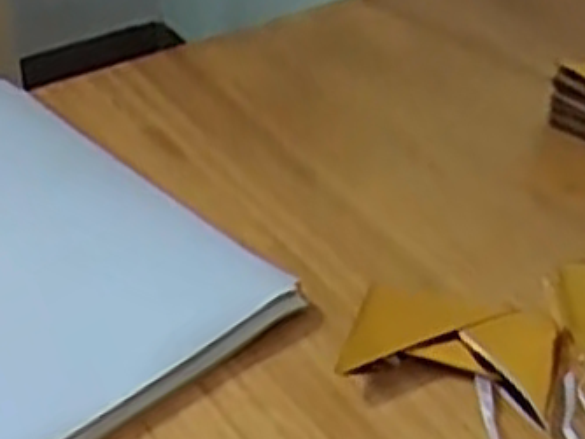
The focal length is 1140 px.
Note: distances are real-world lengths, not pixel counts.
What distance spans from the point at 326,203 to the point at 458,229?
7.3 centimetres

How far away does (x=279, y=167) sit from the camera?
2.098 feet

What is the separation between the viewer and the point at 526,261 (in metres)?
0.616

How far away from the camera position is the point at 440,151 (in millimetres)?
660

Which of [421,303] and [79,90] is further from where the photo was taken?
[79,90]

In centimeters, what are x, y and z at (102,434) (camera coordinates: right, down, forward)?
(-8.1, 9.2, 48.1)

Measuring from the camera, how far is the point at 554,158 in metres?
0.665

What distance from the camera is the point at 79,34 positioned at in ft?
4.241

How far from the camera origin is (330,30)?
2.414 ft

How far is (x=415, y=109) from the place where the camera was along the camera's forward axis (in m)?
0.681

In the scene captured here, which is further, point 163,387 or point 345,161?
point 345,161

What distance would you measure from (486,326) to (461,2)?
31.1 cm

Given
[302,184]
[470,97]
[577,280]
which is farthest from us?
[470,97]

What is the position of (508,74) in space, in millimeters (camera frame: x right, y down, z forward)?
(135, -91, 719)

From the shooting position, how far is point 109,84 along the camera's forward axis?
687 mm

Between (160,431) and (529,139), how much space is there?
0.305 meters

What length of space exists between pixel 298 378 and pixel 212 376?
3.9 cm

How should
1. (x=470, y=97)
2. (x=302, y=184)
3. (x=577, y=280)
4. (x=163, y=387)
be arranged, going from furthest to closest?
(x=470, y=97) > (x=302, y=184) > (x=577, y=280) > (x=163, y=387)

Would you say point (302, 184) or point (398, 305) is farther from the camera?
point (302, 184)

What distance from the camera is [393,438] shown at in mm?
492

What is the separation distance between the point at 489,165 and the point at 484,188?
0.020m

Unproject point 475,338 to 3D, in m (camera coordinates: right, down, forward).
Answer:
(0.086, 0.056, 0.535)

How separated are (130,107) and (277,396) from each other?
24.1 cm
